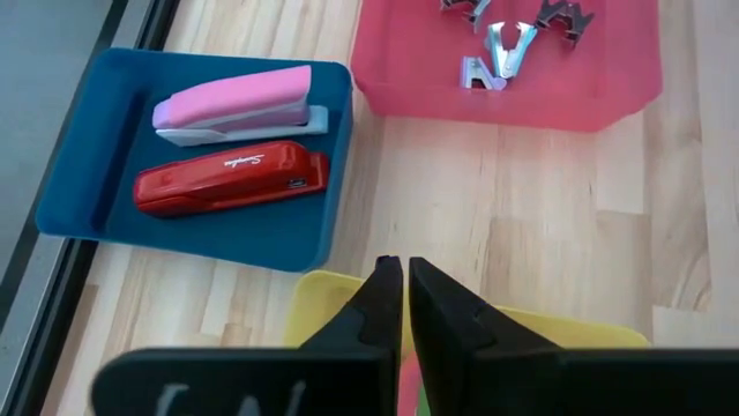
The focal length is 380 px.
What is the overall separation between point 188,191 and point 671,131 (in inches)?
17.72

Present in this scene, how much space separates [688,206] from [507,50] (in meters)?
0.225

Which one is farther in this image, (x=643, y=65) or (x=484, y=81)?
(x=484, y=81)

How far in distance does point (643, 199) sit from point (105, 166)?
521mm

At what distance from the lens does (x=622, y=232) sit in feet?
1.090

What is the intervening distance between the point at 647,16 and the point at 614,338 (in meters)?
0.267

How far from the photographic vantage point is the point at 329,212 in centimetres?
31.7

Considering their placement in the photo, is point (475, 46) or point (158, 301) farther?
point (475, 46)

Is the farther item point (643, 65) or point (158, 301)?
point (158, 301)

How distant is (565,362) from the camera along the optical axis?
3.5 cm

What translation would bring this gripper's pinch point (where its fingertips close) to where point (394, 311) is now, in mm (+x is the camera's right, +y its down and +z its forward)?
(-6, 0, -37)

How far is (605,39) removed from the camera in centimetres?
38.0

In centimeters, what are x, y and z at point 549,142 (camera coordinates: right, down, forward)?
(17.1, -6.7, 36.0)

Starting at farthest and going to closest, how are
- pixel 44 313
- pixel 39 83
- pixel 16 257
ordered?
pixel 39 83 → pixel 16 257 → pixel 44 313

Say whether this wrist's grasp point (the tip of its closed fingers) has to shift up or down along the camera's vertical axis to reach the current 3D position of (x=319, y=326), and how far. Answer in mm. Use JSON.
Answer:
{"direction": "down", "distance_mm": 83}

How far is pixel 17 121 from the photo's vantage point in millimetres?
1478

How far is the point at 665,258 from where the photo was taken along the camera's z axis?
0.323m

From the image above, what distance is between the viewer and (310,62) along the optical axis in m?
0.326

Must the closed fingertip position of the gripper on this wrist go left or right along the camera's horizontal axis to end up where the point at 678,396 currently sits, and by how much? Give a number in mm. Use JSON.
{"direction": "right", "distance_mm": 20}

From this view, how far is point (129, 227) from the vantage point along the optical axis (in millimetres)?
377

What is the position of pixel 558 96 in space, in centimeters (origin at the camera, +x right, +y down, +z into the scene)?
(15.4, -9.6, 30.8)

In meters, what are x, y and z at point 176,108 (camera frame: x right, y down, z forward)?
(-0.183, -0.097, 0.347)

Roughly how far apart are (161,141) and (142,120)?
0.037 metres

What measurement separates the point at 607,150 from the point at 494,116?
11.3cm

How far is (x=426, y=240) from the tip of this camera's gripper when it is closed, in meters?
0.242

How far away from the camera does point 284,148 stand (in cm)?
31.8

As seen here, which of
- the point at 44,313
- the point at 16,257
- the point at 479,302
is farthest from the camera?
the point at 16,257
